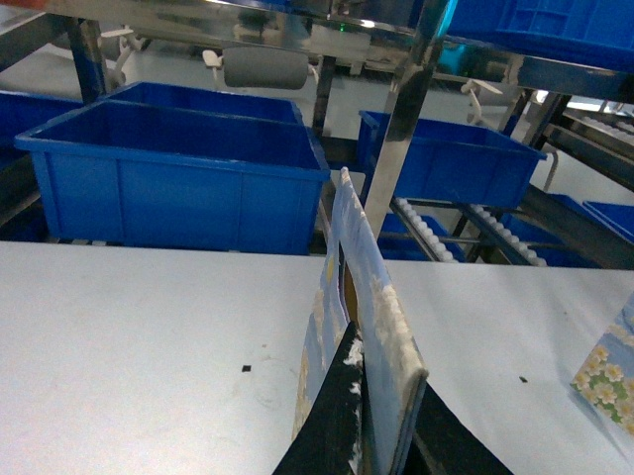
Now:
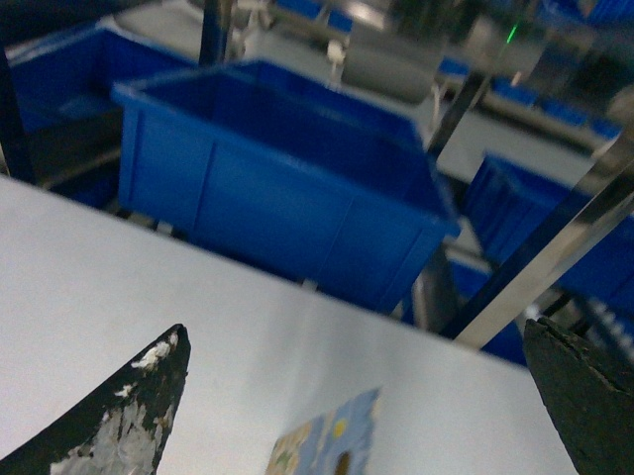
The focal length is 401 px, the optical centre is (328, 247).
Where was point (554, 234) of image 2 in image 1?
[382, 153]
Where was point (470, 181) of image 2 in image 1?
[357, 137]
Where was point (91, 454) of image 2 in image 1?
on the gripper
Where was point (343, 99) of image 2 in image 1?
[226, 98]
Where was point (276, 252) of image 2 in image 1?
[198, 234]
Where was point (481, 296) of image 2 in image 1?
hidden
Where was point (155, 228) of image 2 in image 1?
[89, 244]
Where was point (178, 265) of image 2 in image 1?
[120, 263]
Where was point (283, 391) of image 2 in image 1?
[228, 323]
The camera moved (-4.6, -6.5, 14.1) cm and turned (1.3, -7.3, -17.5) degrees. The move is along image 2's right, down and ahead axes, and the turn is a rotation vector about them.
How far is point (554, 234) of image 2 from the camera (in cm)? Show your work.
Same point in image 1: (382, 153)
Lens distortion: small
Corrected for the turn = (382, 153) rotated by (-1.3, 7.3, 17.5) degrees = (459, 189)
Shift in x = 459 - 554 = -95 px
Pixels from centre = 459 - 328 = 131 px
Depth = (focal length * move right - pixels from centre * move ahead) / shift = (401 * (-4.6) - 131 * 14.1) / (-95) = (-1844.6 - 1847.1) / (-95) = -3691.7 / (-95) = 38.9 cm
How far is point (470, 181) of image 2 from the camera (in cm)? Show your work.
Same point in image 1: (357, 137)
Lens distortion: small
Corrected for the turn = (357, 137) rotated by (-1.3, 7.3, 17.5) degrees = (439, 166)
Shift in x = 439 - 470 = -31 px
Pixels from centre = 439 - 328 = 111 px
Depth = (focal length * move right - pixels from centre * move ahead) / shift = (401 * (-4.6) - 111 * 14.1) / (-31) = (-1844.6 - 1565.1) / (-31) = -3409.7 / (-31) = 110.0 cm
